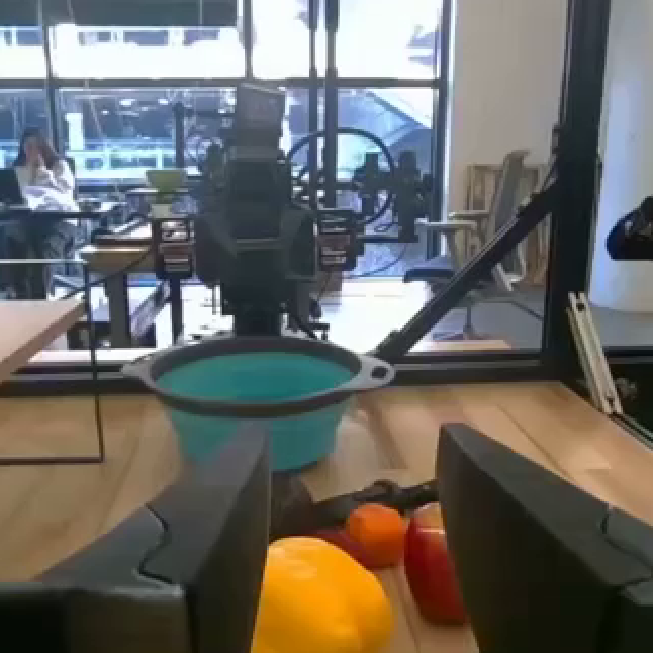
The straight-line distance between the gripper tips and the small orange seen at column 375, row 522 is 32.7 cm.
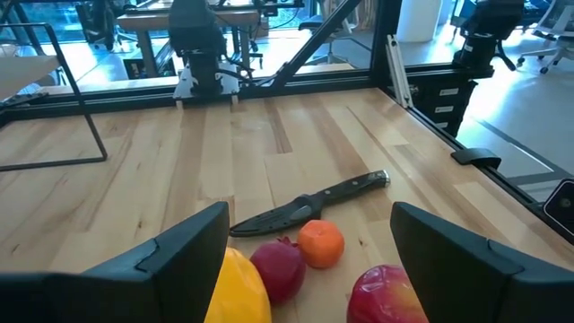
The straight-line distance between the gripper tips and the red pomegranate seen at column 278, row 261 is 13.1 cm.
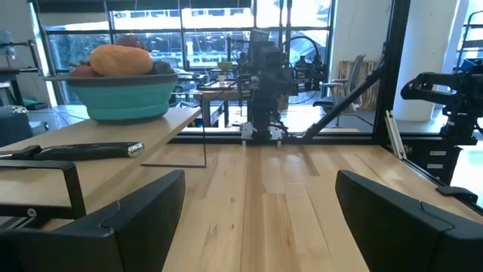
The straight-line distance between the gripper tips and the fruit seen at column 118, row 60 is 34.8 cm.
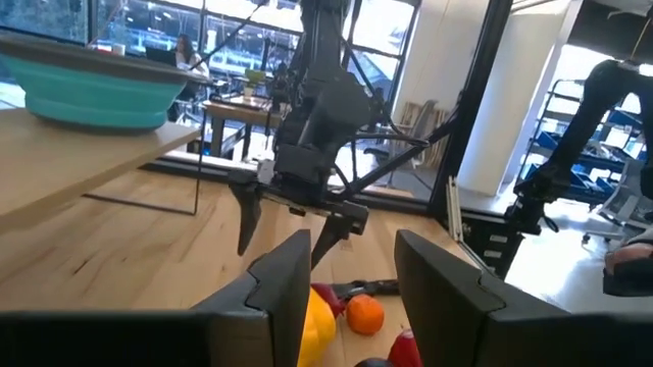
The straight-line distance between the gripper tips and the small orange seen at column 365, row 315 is 27.7 cm.
